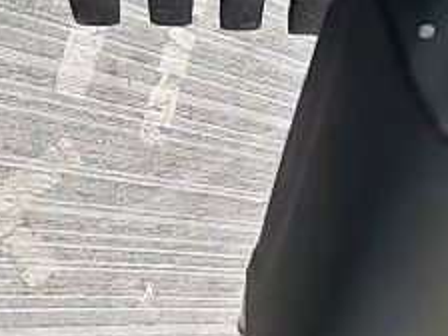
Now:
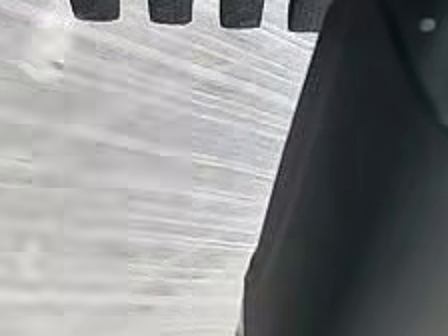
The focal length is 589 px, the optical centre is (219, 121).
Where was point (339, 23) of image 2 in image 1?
on the gripper
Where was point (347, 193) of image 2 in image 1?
on the gripper
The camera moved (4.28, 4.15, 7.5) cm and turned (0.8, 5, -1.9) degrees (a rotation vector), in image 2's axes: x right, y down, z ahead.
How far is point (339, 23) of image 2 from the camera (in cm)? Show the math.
Same point in image 1: it moves with the camera, so can't triangulate
Estimated depth ~ 5.4 cm
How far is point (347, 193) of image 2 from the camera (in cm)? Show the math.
Same point in image 1: it moves with the camera, so can't triangulate
Estimated depth ~ 5.2 cm
